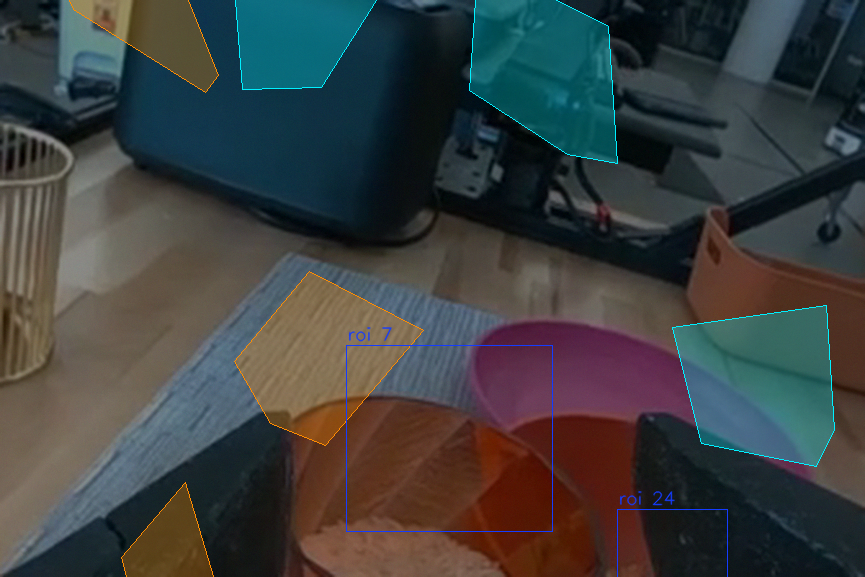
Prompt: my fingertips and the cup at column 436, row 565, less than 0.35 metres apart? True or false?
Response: True

